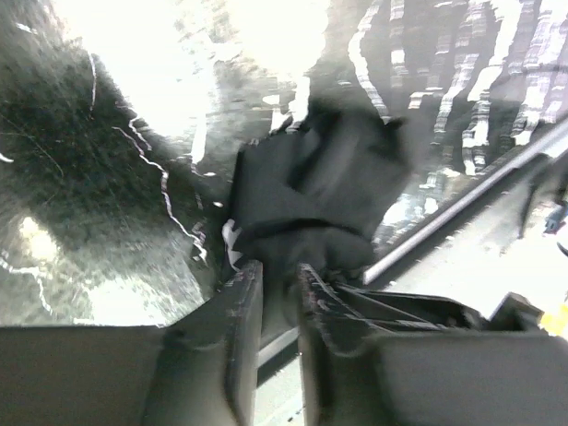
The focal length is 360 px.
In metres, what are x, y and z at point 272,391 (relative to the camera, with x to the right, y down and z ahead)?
(-0.008, 0.120, 0.238)

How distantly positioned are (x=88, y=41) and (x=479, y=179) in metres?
0.26

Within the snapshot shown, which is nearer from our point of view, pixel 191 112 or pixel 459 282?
pixel 191 112

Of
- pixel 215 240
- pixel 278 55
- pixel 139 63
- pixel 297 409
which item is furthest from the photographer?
pixel 297 409

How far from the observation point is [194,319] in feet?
0.27

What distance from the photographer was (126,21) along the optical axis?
10.0cm

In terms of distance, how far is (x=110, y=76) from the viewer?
0.10 meters

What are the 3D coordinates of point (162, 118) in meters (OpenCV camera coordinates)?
(-0.040, -0.031, 0.118)

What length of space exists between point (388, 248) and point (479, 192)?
0.358ft

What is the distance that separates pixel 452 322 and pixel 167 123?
159 millimetres

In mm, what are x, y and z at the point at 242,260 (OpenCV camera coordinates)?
(-19, 22, 164)

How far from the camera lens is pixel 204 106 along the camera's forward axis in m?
0.12

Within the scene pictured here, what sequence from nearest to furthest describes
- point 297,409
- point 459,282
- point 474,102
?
point 474,102
point 297,409
point 459,282

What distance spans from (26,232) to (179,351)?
0.09 m

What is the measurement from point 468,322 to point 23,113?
187 millimetres

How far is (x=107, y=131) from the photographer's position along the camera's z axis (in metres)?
0.11

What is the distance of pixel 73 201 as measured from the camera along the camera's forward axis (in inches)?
4.49

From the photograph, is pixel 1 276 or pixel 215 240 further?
pixel 215 240

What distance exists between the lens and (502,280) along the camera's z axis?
0.41 metres

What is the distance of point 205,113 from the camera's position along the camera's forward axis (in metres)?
0.12

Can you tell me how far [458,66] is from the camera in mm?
191

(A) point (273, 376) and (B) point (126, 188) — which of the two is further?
(A) point (273, 376)

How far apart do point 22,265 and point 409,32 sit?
0.581 ft
